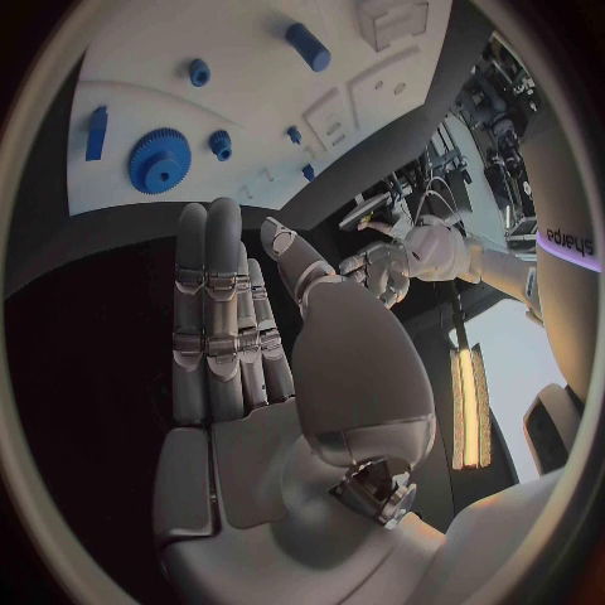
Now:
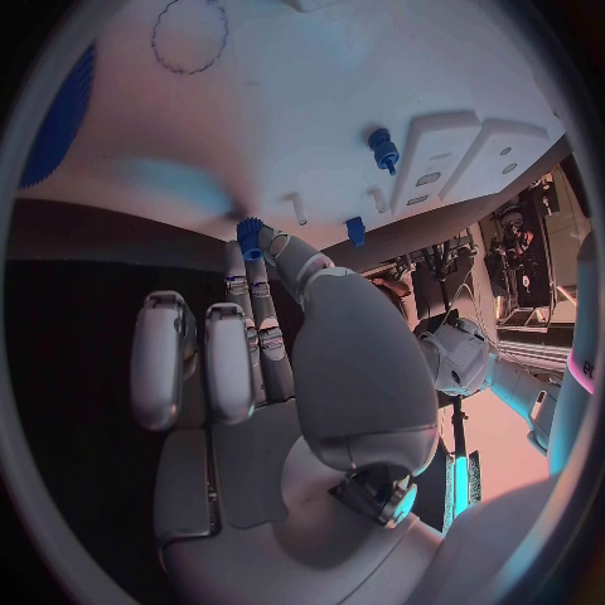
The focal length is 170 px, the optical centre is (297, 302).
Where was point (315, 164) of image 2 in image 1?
[269, 153]
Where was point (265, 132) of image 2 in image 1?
[245, 154]
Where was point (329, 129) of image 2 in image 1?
[268, 140]
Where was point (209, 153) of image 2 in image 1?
[226, 168]
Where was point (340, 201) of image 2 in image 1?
[291, 161]
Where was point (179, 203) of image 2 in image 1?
[215, 190]
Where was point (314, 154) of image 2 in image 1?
[266, 151]
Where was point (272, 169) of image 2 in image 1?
[251, 163]
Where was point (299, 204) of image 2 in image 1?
[268, 172]
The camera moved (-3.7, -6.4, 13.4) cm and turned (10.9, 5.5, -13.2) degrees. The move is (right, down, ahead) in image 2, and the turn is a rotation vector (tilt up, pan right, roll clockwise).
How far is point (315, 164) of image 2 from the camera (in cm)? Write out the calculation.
Match in image 1: (269, 153)
Lens distortion: too large to triangulate
Estimated depth ~ 9.2 cm
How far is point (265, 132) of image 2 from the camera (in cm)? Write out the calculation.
Match in image 1: (245, 154)
Lens distortion: too large to triangulate
Estimated depth ~ 6.3 cm
